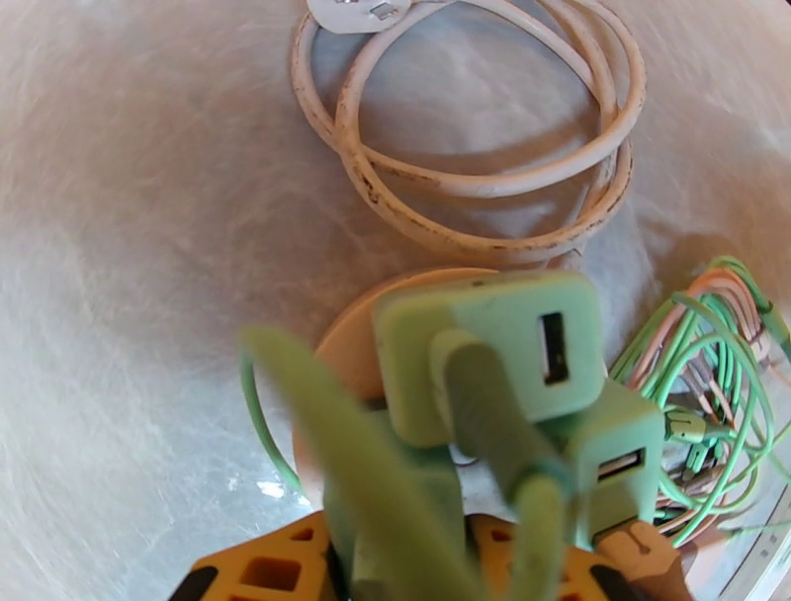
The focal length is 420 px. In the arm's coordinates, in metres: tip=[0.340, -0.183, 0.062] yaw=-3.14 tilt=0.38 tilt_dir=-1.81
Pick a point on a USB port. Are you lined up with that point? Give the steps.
USB port: at (633, 460)
Spot straight below the gripper: (388, 438)
Error right in the image ≈ 0.044 m
Error up in the image ≈ 0.022 m (measured in the arm's xy plane; from this camera angle, the point appears below the landing spot)
Image right, in the arm's axes = (cos(yaw), sin(yaw)) = (cos(-3.14), sin(-3.14)) = (-1.000, -0.002)
Image up, in the arm's axes = (-sin(yaw), cos(yaw)) = (0.002, -1.000)
Move = error right * image right + error up * image up = 0.044 * (-1.000, -0.002) + 0.022 * (0.002, -1.000) = (-0.044, -0.022) m
Target = tip + move = (0.340, -0.183) + (-0.044, -0.022) = (0.296, -0.205) m
Length of the move = sqrt((-0.044)^2 + (-0.022)^2) = 0.049 m
Lined up (within 0.02 m)? 0.049 >= 0.02, so no
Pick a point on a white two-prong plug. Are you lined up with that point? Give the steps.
White two-prong plug: at (336, 15)
Spot straight below the gripper: (388, 438)
Error right in the image ≈ -0.021 m
Error up in the image ≈ 0.156 m
Image right, in the arm's axes = (cos(yaw), sin(yaw)) = (cos(-3.14), sin(-3.14)) = (-1.000, -0.002)
Image up, in the arm's axes = (-sin(yaw), cos(yaw)) = (0.002, -1.000)
Move = error right * image right + error up * image up = -0.021 * (-1.000, -0.002) + 0.156 * (0.002, -1.000) = (0.021, -0.156) m
Target = tip + move = (0.340, -0.183) + (0.021, -0.156) = (0.361, -0.339) m
Length of the move = sqrt(0.021^2 + (-0.156)^2) = 0.157 m
Lined up (within 0.02 m)? 0.157 >= 0.02, so no
